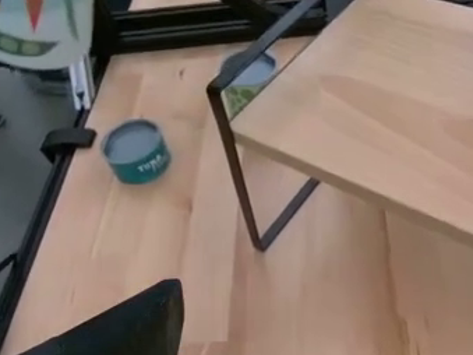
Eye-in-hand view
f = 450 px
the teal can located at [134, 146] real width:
5.8 centimetres
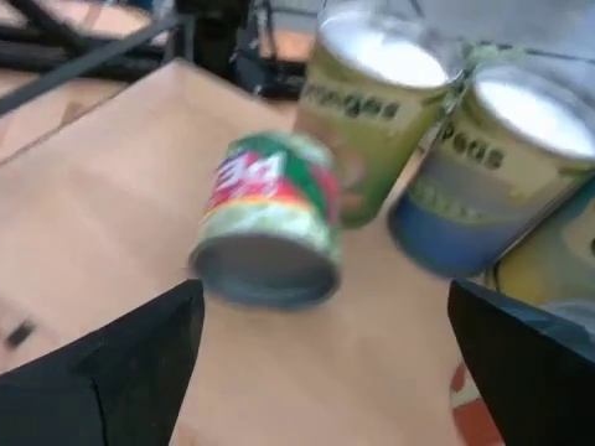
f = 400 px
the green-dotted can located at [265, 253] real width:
5.4 centimetres
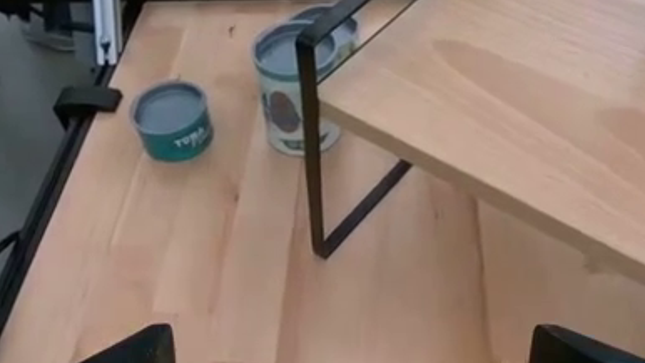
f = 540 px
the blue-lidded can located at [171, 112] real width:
5.8 centimetres
